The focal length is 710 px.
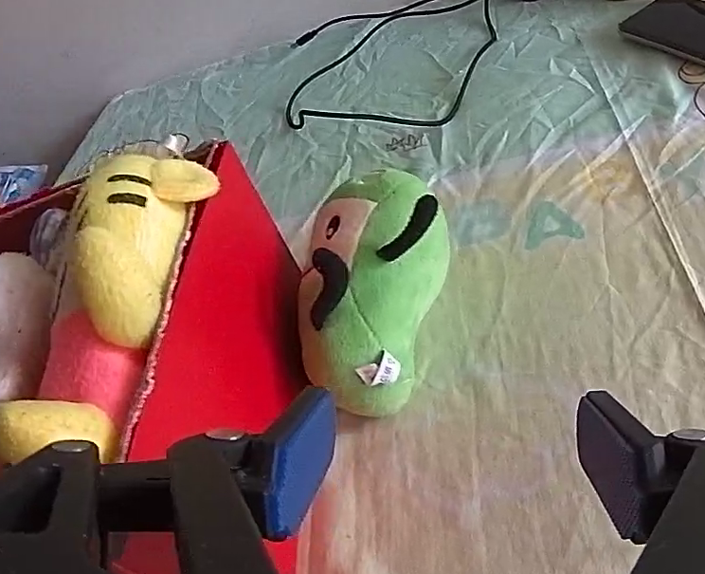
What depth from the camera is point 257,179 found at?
1.821 feet

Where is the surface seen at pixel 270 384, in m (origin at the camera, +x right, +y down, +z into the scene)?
(-0.040, 0.047, 0.340)

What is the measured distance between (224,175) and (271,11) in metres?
0.44

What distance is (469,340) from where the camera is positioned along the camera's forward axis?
37.0 centimetres

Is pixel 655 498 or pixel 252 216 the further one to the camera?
pixel 252 216

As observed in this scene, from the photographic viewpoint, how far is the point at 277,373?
351 mm

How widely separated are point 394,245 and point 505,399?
0.09 meters

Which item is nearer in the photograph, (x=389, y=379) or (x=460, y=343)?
(x=389, y=379)

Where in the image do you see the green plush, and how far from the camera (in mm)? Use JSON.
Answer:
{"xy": [378, 292], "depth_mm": 338}

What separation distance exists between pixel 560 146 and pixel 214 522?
418 mm

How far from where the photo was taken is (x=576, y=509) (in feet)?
0.93

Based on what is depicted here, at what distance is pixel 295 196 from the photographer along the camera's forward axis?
519 millimetres

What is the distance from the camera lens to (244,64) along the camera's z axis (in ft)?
2.37

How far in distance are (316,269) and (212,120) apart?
1.227 ft

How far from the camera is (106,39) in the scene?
29.43 inches

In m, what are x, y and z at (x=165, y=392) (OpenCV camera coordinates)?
(-0.069, 0.039, 0.251)

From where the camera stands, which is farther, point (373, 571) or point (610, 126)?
point (610, 126)

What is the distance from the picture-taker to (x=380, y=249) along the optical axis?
345 mm
